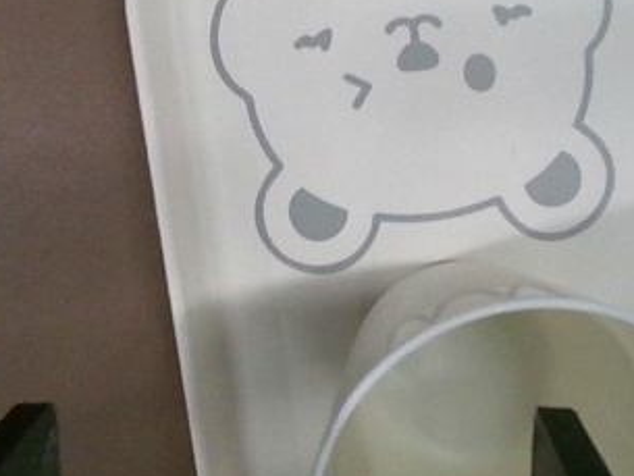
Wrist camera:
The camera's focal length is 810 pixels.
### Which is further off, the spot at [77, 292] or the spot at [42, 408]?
The spot at [77, 292], it's more distant.

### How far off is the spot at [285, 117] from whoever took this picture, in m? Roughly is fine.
0.21 m.

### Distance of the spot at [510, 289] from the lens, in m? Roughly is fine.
0.19 m from the camera.

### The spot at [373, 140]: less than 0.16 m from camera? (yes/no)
no

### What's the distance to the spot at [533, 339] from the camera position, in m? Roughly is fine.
0.21 m or so.

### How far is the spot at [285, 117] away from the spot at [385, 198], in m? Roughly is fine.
Estimated: 0.03 m.

